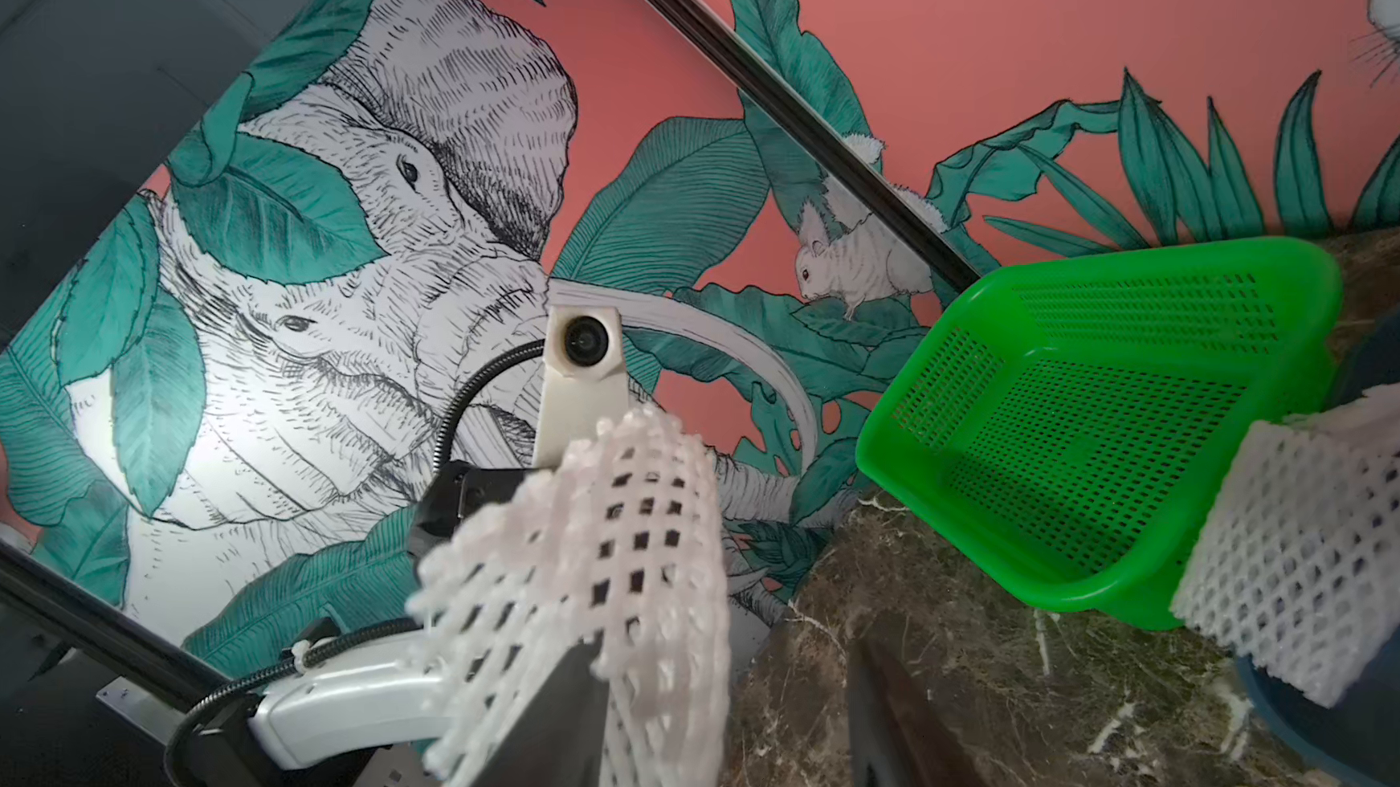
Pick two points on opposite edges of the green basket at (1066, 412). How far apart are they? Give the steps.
Real size ≈ 26.1 cm
Edges: (989, 574), (1202, 244)
Apparent size = √((1202 − 989)² + (574 − 244)²) = 393 px
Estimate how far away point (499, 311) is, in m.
0.70
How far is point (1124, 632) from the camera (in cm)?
36.4
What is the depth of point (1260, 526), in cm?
24.5
